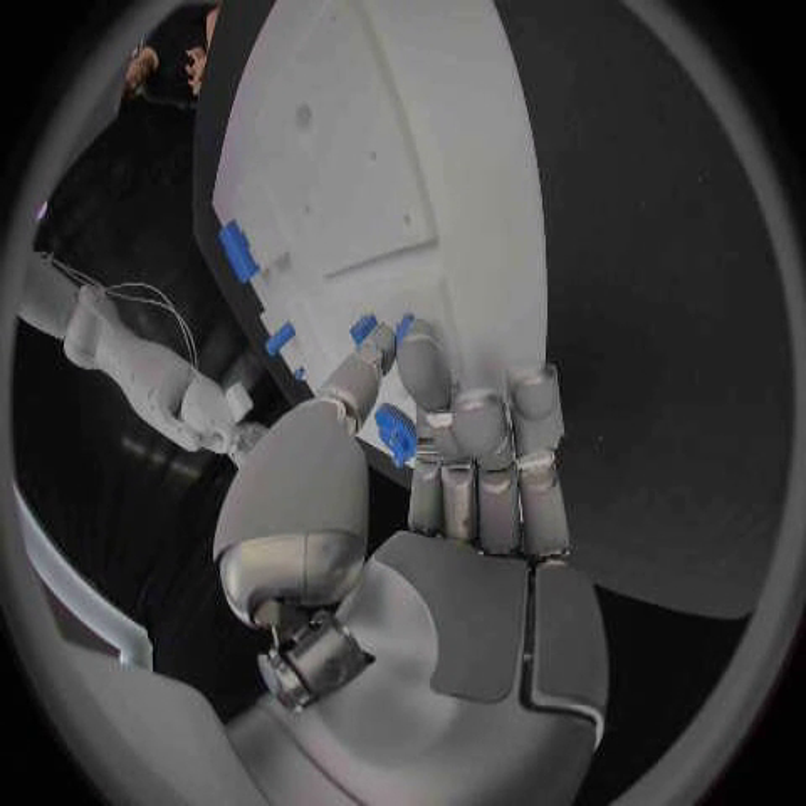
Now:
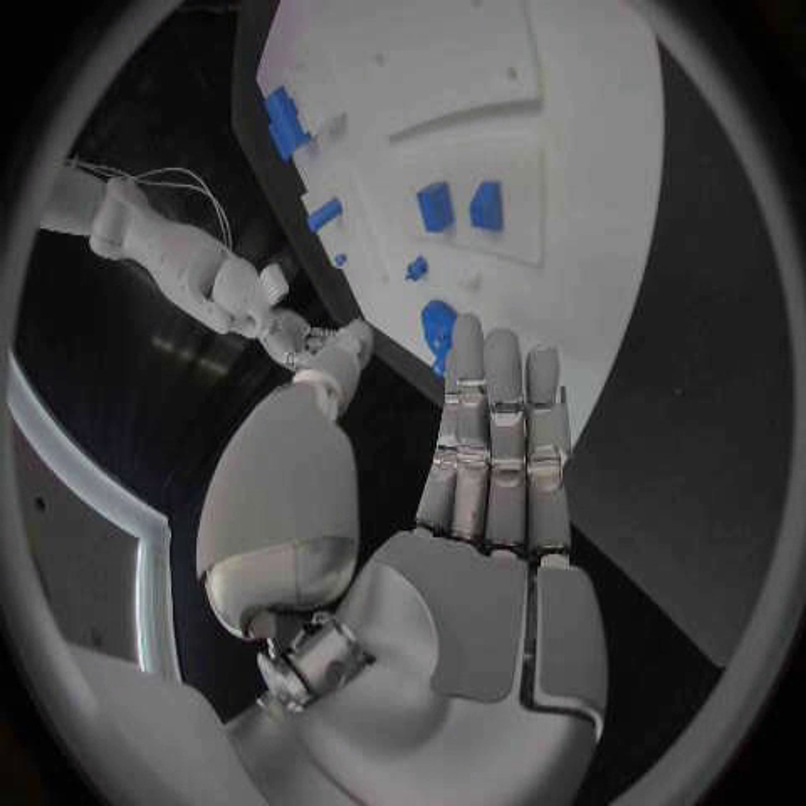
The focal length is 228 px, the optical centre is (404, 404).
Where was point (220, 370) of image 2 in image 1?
[193, 473]
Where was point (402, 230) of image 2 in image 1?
[347, 351]
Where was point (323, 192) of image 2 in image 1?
[278, 317]
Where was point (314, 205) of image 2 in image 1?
[273, 327]
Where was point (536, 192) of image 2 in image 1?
[443, 313]
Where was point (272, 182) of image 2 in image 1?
[233, 296]
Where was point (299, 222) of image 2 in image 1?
[261, 340]
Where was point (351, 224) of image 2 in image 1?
[305, 344]
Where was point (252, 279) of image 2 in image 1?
[219, 398]
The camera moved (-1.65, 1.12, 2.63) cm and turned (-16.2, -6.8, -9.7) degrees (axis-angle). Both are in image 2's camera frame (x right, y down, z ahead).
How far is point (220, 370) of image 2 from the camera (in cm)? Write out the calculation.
Same point in image 1: (193, 473)
Lens distortion: too large to triangulate
Estimated depth ~ 106.5 cm
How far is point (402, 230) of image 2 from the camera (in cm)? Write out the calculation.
Same point in image 1: (347, 351)
Lens distortion: too large to triangulate
Estimated depth ~ 17.4 cm
